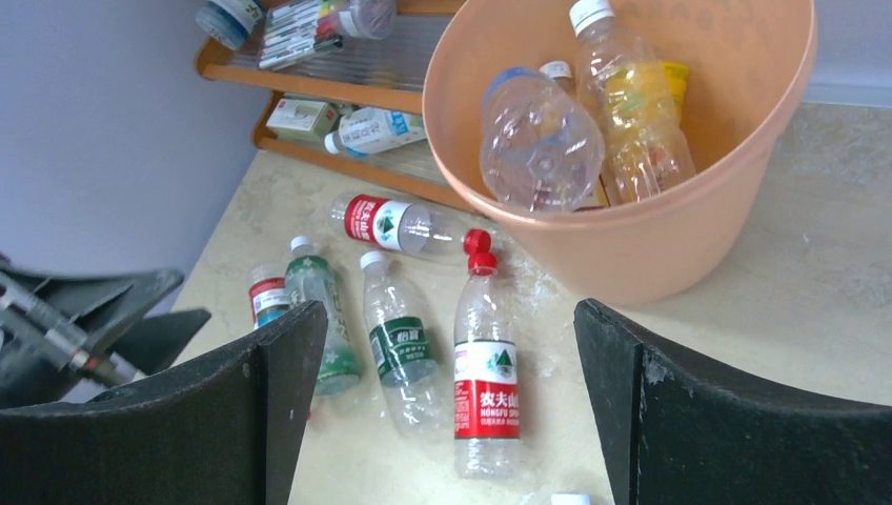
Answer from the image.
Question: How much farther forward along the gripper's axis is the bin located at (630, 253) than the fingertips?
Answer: 10.4 centimeters

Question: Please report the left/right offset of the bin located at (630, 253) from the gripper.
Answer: Right by 11.5 centimeters

